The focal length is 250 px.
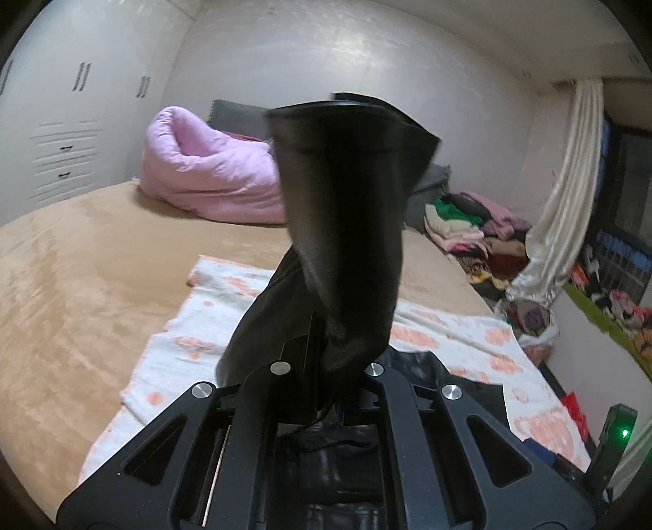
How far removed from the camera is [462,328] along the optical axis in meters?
0.678

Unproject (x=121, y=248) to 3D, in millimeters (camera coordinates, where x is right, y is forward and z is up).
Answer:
(-535, 493, 31)

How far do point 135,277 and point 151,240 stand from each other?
0.202m

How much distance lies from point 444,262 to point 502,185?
160.4cm

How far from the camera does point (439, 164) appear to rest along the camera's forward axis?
80.41 inches

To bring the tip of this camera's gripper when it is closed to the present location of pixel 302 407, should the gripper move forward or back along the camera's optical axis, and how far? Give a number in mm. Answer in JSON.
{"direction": "back", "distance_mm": 59}

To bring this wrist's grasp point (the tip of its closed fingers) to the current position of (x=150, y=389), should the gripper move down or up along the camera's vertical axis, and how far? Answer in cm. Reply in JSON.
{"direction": "down", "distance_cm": 13.9}

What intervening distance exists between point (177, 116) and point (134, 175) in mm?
1750

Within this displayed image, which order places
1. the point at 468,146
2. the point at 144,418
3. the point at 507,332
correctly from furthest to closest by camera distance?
the point at 468,146 → the point at 507,332 → the point at 144,418

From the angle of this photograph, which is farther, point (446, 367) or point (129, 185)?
point (129, 185)

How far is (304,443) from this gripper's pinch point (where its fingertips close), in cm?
20.4

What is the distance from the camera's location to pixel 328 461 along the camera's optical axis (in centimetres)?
21.8

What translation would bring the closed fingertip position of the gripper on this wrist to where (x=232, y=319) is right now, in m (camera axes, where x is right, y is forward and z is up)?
(-0.174, 0.304, -0.074)

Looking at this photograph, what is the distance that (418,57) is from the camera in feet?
5.504

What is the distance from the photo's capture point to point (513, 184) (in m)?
2.069

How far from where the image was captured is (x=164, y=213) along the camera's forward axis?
0.785m

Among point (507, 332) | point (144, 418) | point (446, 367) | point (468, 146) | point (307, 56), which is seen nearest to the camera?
point (144, 418)

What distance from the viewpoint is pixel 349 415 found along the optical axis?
0.069 m

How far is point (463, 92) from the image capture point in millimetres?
1777

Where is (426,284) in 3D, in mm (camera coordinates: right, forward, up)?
(398, 937, -93)

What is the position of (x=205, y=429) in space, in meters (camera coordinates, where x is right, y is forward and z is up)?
(-0.035, 0.053, -0.048)

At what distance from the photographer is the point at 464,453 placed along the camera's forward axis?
4.2cm

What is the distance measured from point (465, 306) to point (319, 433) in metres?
0.810

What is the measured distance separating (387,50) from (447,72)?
2.062 ft

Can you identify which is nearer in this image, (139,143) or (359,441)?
(359,441)

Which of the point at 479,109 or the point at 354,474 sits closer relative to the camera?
the point at 354,474

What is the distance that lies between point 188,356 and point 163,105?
2.714 m
